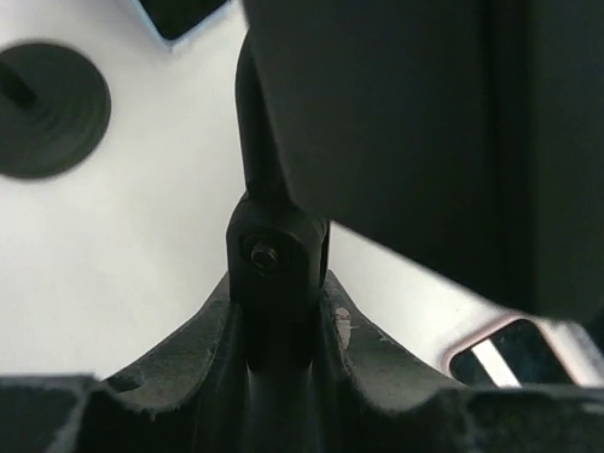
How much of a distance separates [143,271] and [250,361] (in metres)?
0.305

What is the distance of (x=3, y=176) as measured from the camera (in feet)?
1.247

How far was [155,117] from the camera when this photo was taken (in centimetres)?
39.5

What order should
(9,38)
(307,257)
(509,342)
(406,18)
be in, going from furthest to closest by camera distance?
(9,38) > (509,342) > (307,257) > (406,18)

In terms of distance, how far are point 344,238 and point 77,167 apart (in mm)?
206

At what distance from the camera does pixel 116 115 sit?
0.395m

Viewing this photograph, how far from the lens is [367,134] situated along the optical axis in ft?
0.221

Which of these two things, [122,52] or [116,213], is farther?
[122,52]

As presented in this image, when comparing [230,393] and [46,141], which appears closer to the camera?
[230,393]

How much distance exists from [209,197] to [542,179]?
340mm

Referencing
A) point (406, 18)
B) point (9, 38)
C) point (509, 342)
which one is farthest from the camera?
point (9, 38)

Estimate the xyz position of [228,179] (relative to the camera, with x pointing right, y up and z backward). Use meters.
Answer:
(-0.055, 0.035, -0.386)

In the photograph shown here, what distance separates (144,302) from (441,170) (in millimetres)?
334

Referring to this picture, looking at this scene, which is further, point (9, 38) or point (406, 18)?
point (9, 38)

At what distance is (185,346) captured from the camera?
0.090 metres

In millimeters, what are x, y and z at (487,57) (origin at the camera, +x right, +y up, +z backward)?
(19, 17, -52)

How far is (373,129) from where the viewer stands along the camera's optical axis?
0.217 ft

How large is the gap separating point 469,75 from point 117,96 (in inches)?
15.30

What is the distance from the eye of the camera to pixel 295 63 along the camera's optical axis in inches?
2.75

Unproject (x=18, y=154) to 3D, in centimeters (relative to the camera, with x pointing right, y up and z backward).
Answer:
(-20.5, 5.3, -36.9)

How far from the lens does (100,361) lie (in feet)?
1.168

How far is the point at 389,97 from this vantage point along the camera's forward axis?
6.2cm

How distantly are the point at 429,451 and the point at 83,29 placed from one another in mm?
453
